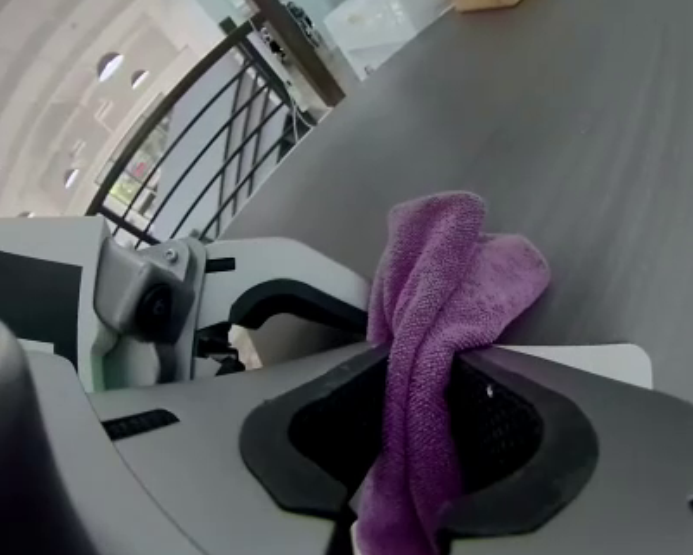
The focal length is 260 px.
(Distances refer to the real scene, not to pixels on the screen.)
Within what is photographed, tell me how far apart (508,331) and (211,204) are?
8.727 feet

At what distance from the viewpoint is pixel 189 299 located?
112 mm

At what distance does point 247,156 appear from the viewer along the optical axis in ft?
7.402

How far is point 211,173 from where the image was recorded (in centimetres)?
223.2

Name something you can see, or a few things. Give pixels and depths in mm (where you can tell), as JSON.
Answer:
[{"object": "remote control", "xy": [590, 365]}, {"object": "cloth", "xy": [453, 277], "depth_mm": 99}]

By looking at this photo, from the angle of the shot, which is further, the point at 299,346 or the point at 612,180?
the point at 299,346

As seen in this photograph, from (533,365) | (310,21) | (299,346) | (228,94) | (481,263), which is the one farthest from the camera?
(310,21)

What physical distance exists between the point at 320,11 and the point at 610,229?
4644mm

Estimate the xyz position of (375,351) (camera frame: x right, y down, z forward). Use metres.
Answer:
(0.011, 0.029, 0.102)

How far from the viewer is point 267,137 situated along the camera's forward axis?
7.087ft

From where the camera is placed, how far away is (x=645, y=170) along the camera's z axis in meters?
0.083

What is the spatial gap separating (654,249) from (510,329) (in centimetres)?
9.3

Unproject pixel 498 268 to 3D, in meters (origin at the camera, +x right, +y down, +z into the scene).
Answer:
(0.064, -0.001, 0.099)

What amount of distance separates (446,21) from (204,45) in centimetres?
385.7

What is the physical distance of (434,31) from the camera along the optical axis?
29.2 cm

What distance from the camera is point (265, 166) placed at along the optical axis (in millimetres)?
2220

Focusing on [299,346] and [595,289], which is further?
[299,346]

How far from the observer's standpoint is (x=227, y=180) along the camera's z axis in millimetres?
2288
